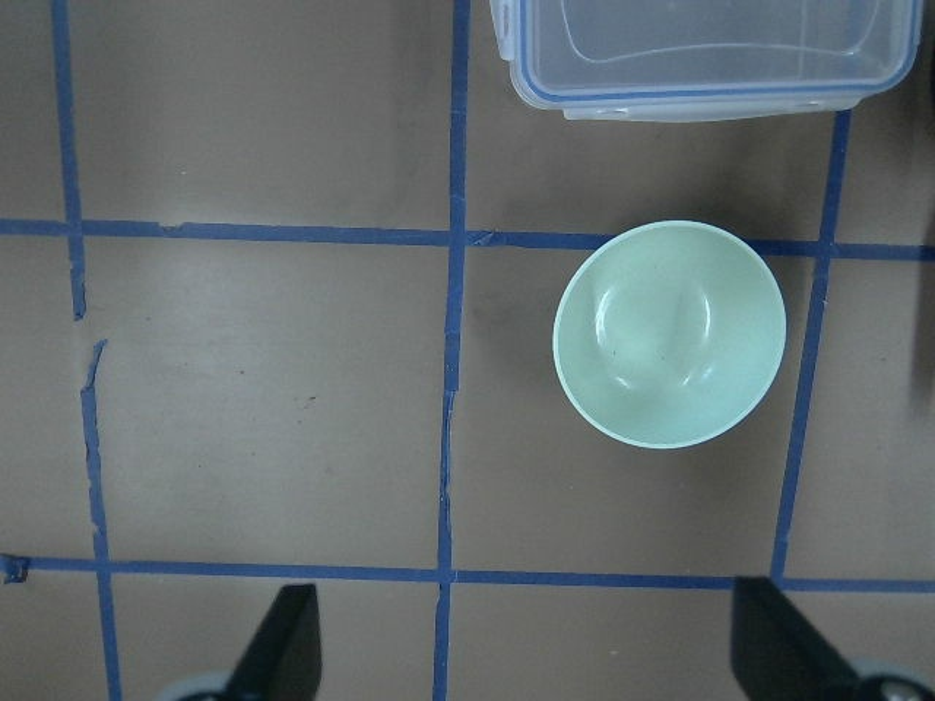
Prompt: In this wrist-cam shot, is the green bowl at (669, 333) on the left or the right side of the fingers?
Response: right

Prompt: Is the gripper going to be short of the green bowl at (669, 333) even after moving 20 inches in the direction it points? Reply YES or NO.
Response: NO

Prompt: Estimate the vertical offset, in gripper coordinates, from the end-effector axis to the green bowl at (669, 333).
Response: up by 1.4 inches

